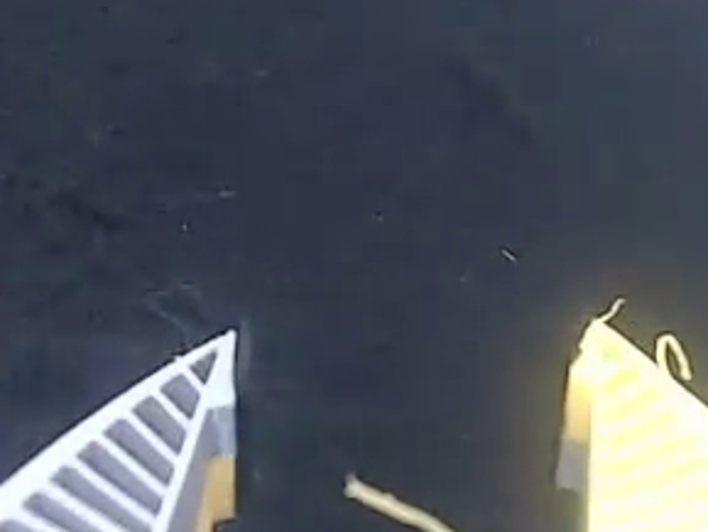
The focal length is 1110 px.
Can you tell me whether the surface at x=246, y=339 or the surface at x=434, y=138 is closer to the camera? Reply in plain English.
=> The surface at x=246, y=339 is closest.
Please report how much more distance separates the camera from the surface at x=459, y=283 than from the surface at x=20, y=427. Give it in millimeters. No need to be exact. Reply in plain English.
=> Something like 60 millimetres.
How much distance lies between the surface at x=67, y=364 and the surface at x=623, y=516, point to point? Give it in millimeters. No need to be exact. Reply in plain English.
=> Close to 148 millimetres.
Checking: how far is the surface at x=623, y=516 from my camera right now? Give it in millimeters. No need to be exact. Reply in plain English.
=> Roughly 102 millimetres from the viewpoint.
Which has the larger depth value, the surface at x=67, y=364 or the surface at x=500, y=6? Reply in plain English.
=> The surface at x=500, y=6 is the more distant one.
